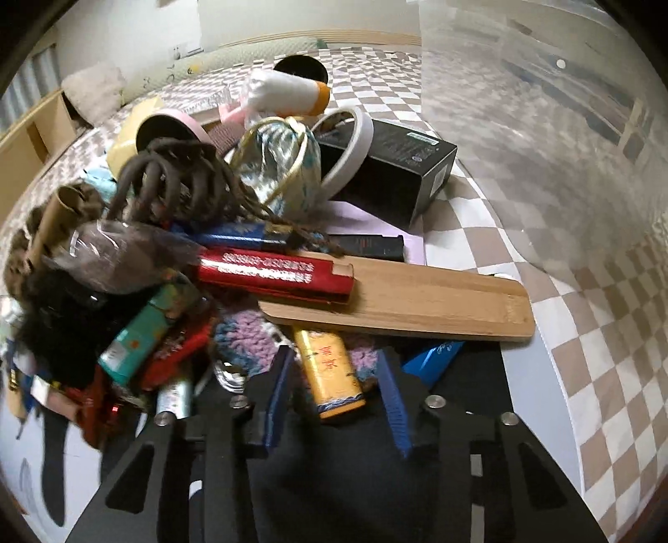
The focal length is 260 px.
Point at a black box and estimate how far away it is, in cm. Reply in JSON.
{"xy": [401, 167], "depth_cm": 14.6}
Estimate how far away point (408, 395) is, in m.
0.08
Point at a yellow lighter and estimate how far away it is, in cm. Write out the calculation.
Pixel: (330, 370)
Edge pixels: (305, 376), (350, 360)
Apparent size = √((350 - 305)² + (376 - 360)²) = 48 px
Physical size ≈ 2.3 cm
Depth = focal length · physical size / apparent size = 260 · 2.3 / 48 = 12.5 cm
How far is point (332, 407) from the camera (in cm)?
10.8
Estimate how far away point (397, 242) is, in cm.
16.4
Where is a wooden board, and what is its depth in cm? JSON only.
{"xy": [409, 301], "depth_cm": 12.9}
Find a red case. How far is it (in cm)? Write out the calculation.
Pixel: (276, 274)
Edge pixels: (273, 296), (278, 254)
Apparent size = √((278 - 273)² + (296 - 254)²) = 42 px
Physical size ≈ 2.0 cm
Depth = focal length · physical size / apparent size = 260 · 2.0 / 42 = 12.4 cm
